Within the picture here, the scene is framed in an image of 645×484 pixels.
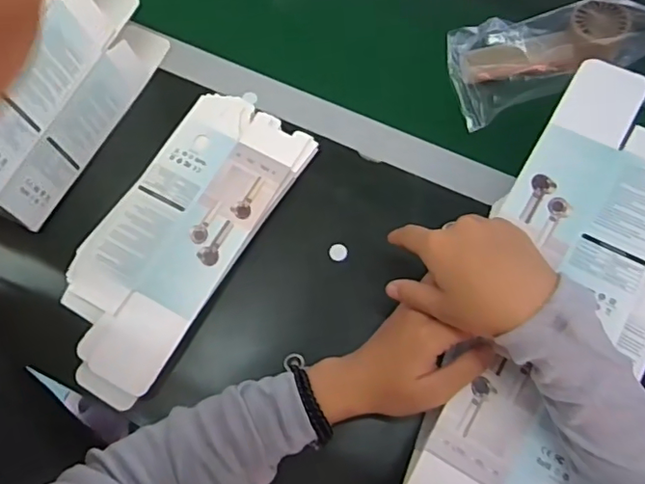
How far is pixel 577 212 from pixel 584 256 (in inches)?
1.46

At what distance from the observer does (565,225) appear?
16.47 inches

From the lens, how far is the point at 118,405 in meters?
0.46

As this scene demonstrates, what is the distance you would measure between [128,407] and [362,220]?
9.96 inches

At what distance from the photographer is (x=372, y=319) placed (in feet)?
1.56

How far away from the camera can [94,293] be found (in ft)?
1.57

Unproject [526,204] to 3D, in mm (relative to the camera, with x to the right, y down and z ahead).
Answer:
(162, -29, 429)

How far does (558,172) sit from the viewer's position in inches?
16.98

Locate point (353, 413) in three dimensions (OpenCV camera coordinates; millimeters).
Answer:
(23, 124, 397)

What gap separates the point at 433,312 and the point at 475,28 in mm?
347

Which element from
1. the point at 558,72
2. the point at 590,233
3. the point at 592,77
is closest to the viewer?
the point at 590,233

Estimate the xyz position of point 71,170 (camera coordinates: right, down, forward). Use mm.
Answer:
(-231, -66, 525)

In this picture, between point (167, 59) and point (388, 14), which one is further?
point (388, 14)

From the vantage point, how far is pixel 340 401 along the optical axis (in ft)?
1.32

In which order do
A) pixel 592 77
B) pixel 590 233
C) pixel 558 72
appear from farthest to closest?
pixel 558 72
pixel 592 77
pixel 590 233

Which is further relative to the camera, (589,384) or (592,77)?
(592,77)

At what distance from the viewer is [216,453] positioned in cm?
38.9

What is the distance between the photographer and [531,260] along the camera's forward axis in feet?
1.08

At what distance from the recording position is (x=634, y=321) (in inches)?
15.42

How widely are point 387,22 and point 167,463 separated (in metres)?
0.56

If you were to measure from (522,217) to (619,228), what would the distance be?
7.2cm

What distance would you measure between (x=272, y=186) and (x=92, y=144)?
182 millimetres

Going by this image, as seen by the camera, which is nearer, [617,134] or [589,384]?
[589,384]
